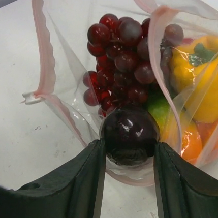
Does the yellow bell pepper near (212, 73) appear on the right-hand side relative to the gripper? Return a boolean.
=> true
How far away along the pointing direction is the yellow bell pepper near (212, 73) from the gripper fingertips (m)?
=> 0.076 m
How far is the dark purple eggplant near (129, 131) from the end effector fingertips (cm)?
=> 1.8 cm
